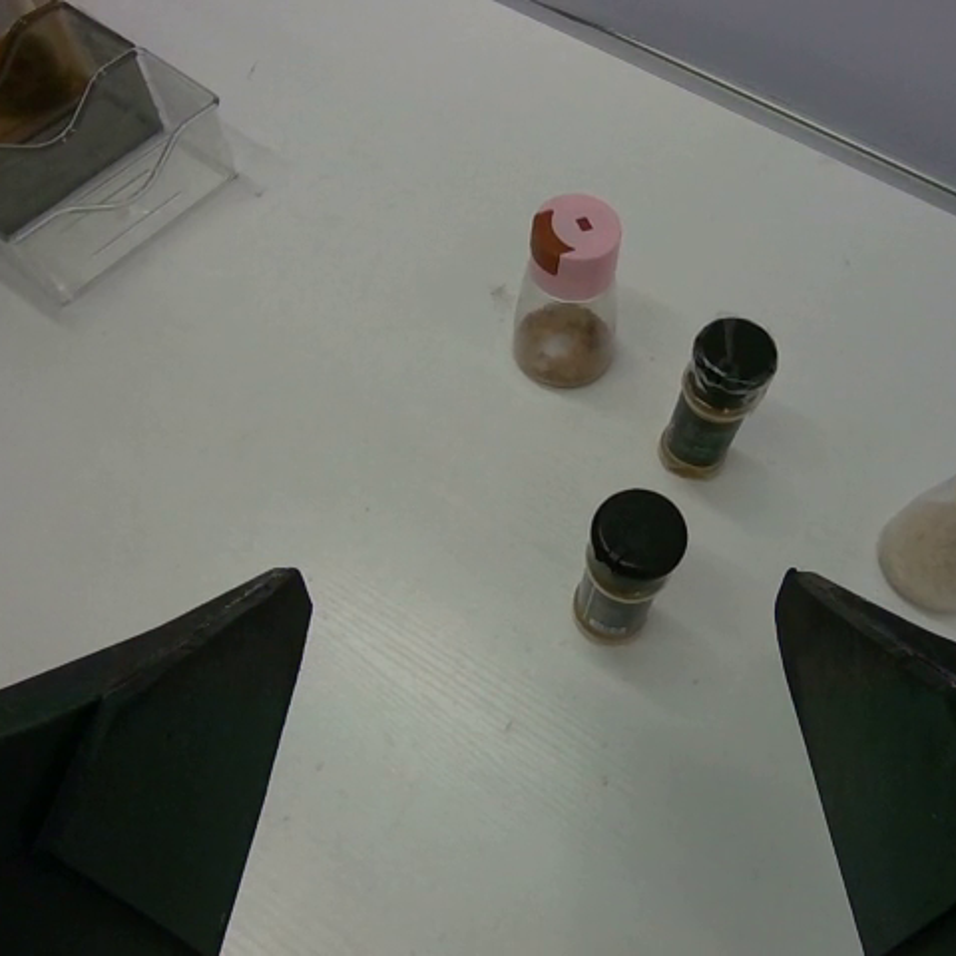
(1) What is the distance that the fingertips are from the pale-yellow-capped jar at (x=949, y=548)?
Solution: ~31.2 cm
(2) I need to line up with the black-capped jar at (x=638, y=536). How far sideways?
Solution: Right: 4.1 cm
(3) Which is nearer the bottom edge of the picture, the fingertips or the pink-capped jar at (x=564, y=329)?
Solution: The fingertips
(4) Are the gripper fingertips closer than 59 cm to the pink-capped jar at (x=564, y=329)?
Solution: Yep
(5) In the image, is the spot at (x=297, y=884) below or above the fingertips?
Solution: Below
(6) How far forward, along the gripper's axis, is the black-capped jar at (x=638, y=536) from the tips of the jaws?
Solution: ~11.2 cm
